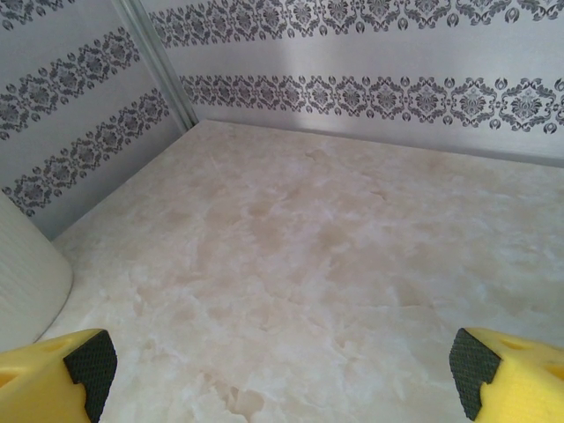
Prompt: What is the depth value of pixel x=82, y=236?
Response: 61.7 cm

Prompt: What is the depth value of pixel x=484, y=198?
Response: 42.6 cm

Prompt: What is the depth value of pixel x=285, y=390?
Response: 32.9 cm

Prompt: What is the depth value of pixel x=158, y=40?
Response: 73.5 cm

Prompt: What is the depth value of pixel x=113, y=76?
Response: 71.1 cm

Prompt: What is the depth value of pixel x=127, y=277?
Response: 50.7 cm

